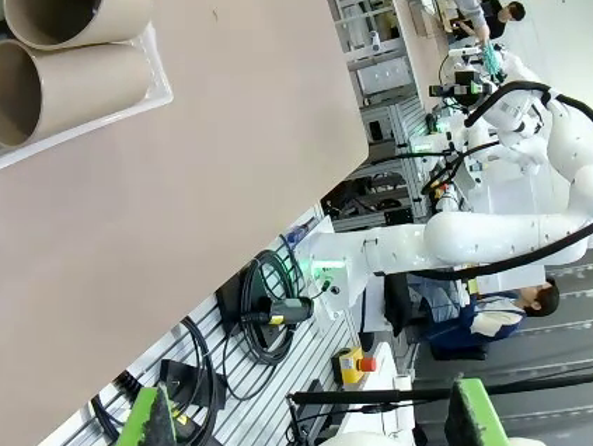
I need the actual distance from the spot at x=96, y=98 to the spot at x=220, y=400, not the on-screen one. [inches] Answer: The distance is about 22.9 in.
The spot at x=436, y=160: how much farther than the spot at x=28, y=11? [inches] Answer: The gap is 96.1 in.
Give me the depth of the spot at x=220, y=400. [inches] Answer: Looks like 31.8 in.
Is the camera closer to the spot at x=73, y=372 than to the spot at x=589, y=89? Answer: Yes.
